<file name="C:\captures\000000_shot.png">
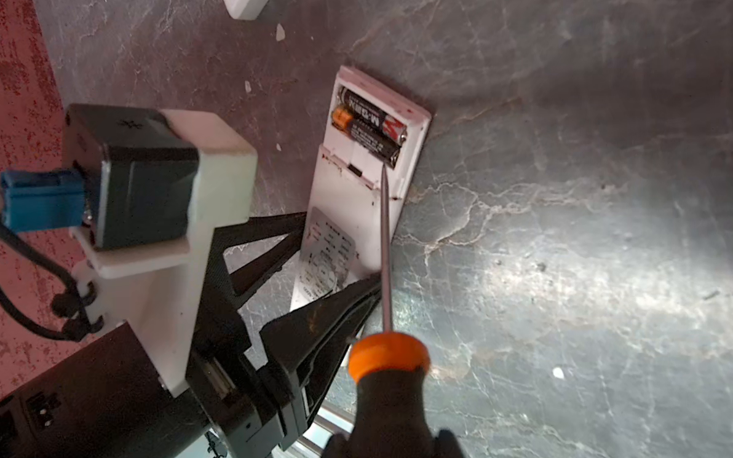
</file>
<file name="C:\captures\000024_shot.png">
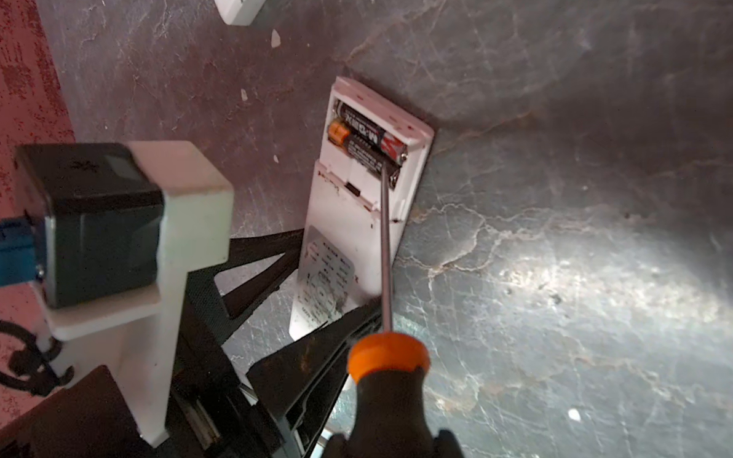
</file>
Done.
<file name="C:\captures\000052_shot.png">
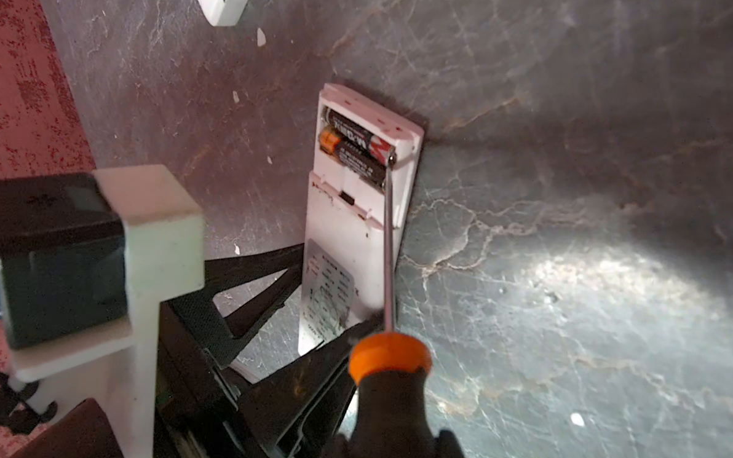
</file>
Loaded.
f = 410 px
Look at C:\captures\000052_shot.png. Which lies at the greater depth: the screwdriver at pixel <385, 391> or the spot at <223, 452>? The spot at <223, 452>
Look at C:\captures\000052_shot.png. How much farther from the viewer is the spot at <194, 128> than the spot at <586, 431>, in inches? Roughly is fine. Around 7 in
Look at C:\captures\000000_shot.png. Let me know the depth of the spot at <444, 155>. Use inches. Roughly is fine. Around 7 in
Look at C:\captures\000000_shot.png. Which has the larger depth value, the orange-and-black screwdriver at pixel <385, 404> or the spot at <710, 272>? The spot at <710, 272>
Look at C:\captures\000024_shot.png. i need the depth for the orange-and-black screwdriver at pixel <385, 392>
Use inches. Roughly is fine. Around 4 in
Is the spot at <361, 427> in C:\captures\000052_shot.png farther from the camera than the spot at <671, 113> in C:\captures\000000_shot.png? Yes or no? No
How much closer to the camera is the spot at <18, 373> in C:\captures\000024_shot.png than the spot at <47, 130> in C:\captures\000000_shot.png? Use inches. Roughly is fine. 20 in
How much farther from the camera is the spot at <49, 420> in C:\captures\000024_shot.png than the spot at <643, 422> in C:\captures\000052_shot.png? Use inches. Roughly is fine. 1 in
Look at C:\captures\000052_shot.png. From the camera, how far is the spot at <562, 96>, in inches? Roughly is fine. Around 5 in
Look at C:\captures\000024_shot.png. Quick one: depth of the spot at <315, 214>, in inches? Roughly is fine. Around 8 in
